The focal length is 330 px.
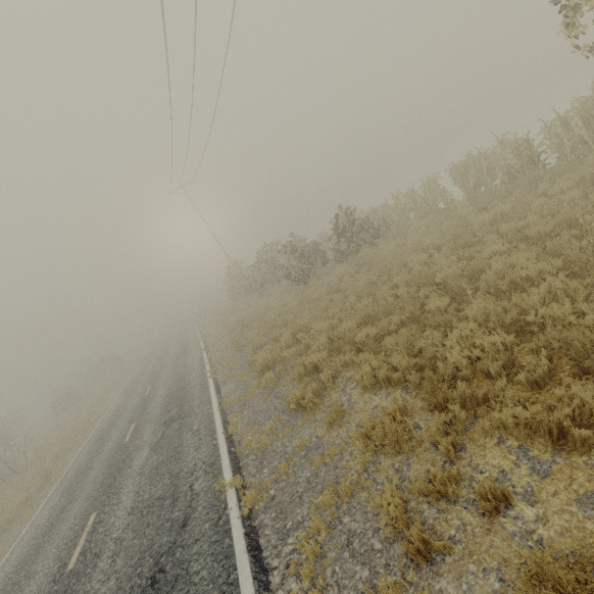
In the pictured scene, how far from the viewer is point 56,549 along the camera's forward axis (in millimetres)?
7653

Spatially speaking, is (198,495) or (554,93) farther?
(554,93)

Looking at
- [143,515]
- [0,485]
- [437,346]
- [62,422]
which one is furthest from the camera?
[62,422]

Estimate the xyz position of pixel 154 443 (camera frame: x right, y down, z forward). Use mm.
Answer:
(-4430, 4589, 10120)

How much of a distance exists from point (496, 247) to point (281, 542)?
766cm

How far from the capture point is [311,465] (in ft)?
17.5

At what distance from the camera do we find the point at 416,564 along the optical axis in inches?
125

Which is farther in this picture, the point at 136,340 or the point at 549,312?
the point at 136,340

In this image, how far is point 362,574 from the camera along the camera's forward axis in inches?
134

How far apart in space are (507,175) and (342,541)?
12.7 metres

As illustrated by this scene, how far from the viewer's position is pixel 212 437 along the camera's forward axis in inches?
325

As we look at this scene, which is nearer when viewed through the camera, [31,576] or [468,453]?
[468,453]

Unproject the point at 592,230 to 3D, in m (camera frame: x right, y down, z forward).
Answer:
(5.72, -1.28, 6.24)

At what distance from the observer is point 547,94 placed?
34.9 m

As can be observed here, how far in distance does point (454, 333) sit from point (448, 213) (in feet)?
36.3

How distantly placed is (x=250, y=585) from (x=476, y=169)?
16.2 m

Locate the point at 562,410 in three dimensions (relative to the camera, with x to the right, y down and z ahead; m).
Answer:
(2.90, 1.25, 3.45)

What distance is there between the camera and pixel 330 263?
19231 millimetres

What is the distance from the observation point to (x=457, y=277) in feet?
26.3

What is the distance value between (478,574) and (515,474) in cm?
110

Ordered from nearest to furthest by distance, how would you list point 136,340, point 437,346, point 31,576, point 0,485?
1. point 437,346
2. point 31,576
3. point 0,485
4. point 136,340
